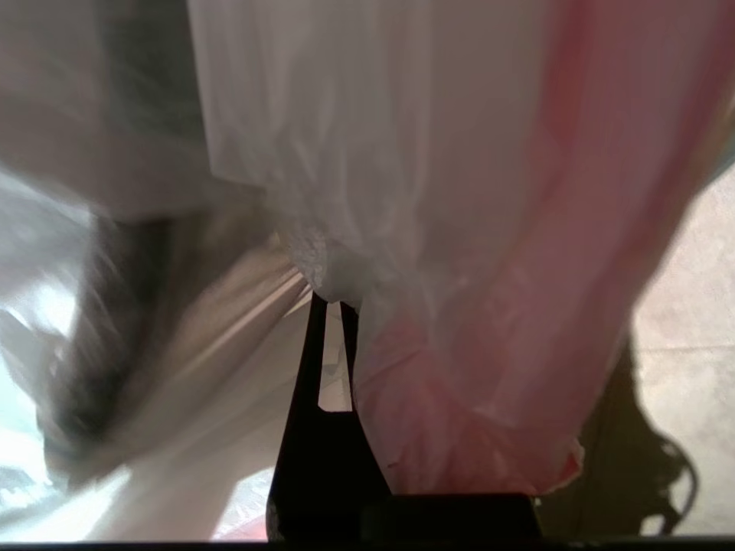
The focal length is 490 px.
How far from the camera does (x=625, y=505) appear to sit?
1.594ft

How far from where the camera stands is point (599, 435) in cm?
45.5

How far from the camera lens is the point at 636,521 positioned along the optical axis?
490mm

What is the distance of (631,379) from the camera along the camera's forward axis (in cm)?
42.3

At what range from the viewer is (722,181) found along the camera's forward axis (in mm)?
321

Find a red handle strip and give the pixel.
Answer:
(522, 343)
